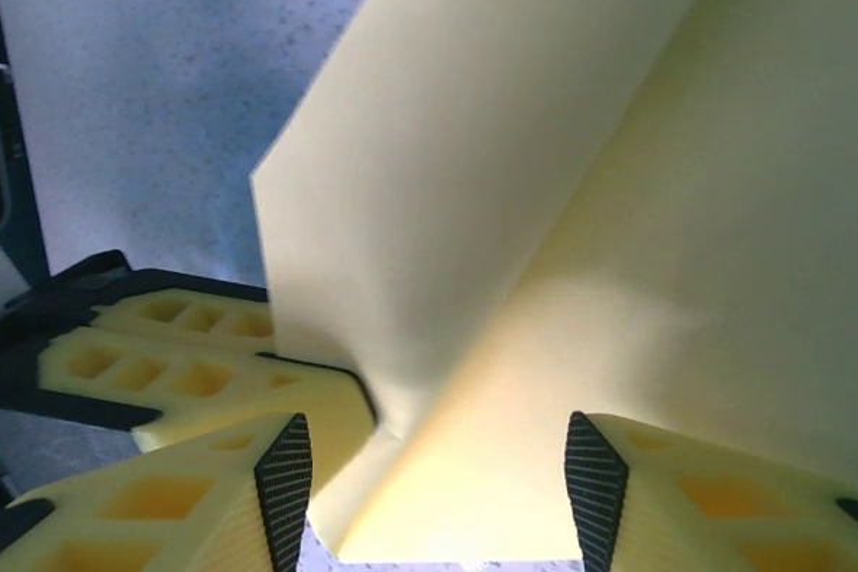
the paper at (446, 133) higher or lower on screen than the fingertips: higher
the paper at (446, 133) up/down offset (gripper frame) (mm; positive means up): 46
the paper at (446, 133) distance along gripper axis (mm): 20
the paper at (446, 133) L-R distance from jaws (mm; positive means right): 1
